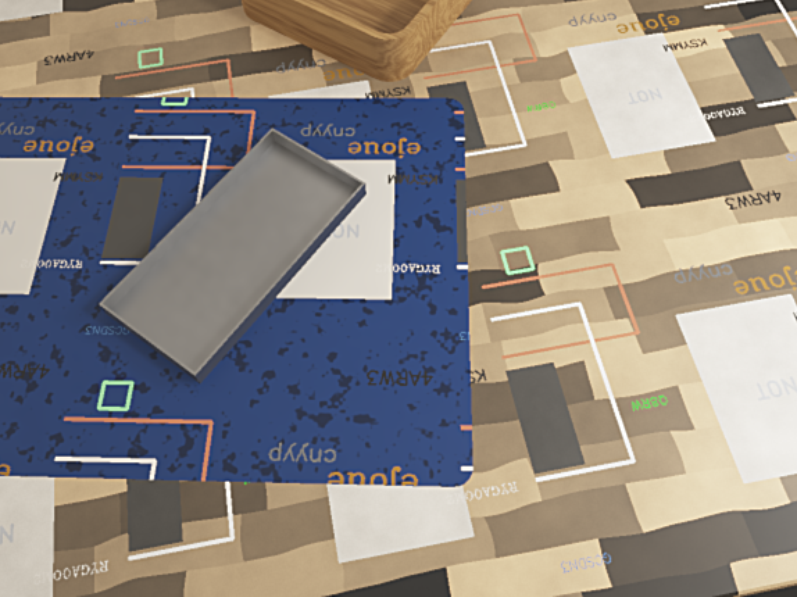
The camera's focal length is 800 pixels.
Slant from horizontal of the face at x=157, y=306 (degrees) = 0
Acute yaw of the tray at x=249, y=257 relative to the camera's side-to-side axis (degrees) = 54
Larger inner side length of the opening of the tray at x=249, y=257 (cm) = 21
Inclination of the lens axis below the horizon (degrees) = 63
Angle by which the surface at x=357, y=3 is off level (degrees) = 0
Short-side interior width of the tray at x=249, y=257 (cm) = 10
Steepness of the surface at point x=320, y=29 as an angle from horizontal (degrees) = 90
